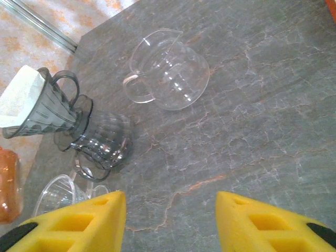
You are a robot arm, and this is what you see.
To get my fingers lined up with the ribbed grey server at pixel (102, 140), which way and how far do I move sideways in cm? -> left by 10.8cm
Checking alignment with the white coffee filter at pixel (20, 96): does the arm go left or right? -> left
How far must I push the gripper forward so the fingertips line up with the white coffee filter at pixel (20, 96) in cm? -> 17.1cm
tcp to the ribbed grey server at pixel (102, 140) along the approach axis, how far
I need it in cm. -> 21.4cm
